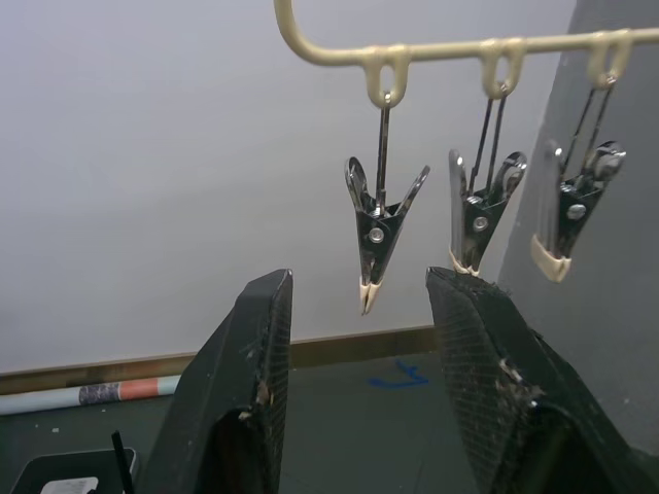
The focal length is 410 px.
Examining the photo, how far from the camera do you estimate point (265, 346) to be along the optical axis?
6.9 centimetres

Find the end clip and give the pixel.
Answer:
(378, 232)

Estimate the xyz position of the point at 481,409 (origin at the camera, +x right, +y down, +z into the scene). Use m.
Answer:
(0.028, 0.029, 0.070)

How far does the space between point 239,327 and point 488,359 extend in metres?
0.04

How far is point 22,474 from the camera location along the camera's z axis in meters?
0.87

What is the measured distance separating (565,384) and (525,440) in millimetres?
11

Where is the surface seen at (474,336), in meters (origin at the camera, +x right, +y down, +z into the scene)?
(0.028, 0.017, 0.074)

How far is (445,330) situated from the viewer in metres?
0.09

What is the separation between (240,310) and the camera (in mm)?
78

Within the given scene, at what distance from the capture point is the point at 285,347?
3.26 inches

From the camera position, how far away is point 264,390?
6.3cm

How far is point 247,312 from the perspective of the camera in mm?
77

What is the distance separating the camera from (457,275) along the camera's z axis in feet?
0.32
